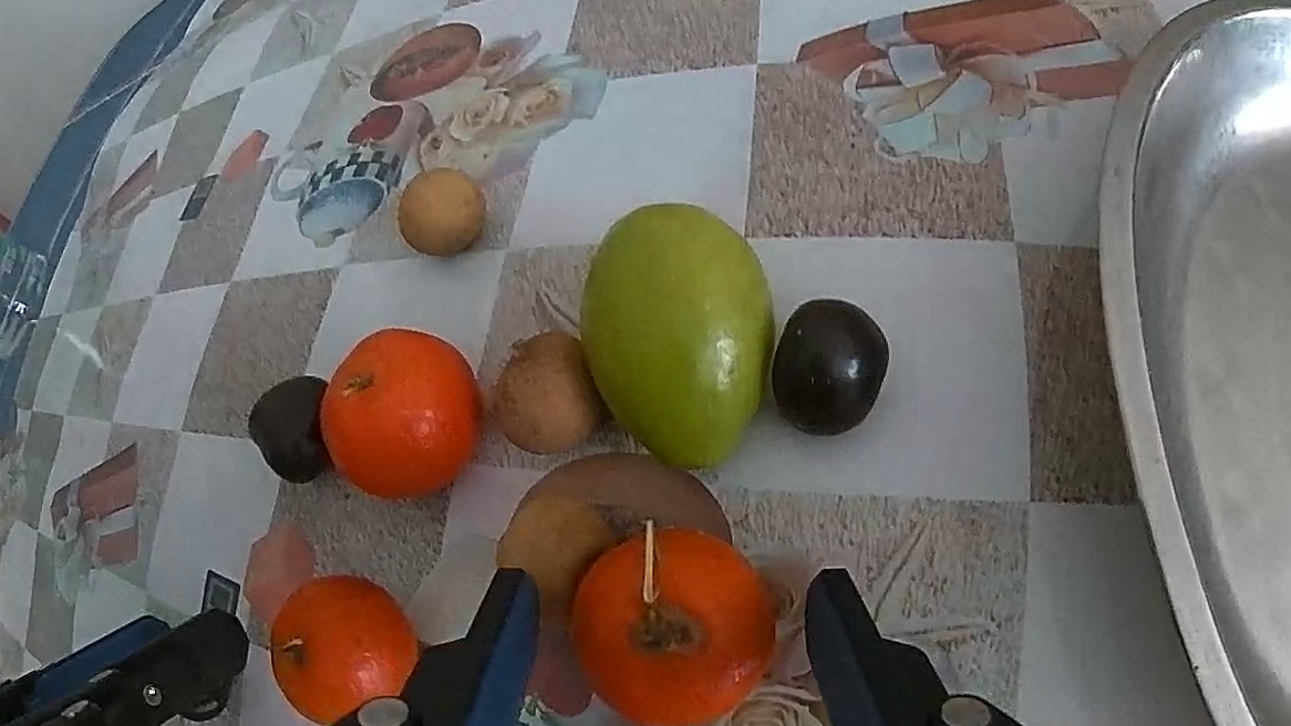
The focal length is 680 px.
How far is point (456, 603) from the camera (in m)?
0.153
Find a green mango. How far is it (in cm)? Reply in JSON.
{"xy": [678, 350], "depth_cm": 12.5}
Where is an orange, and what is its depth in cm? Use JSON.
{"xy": [672, 629], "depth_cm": 10.7}
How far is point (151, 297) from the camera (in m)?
0.248
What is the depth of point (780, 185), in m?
0.166
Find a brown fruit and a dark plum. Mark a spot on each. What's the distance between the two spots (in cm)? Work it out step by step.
Brown fruit: at (559, 543), depth ≈ 13.0 cm
Dark plum: at (830, 366), depth ≈ 12.5 cm
Offset across the image ≈ 6.2 cm
Depth offset = 13.0 - 12.5 = 0.5 cm
Straight-line distance = sqrt(offset across the image^2 + depth offset^2) = sqrt(6.2^2 + 0.5^2) = 6.2 cm
